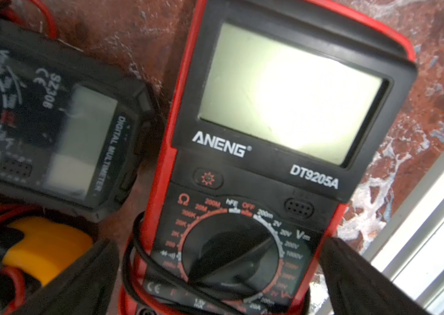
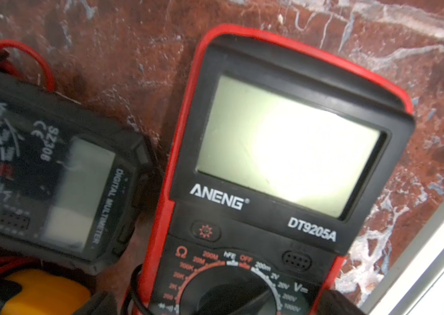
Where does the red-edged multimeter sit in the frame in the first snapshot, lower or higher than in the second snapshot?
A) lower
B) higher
B)

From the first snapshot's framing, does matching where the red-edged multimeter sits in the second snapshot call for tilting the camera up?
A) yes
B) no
A)

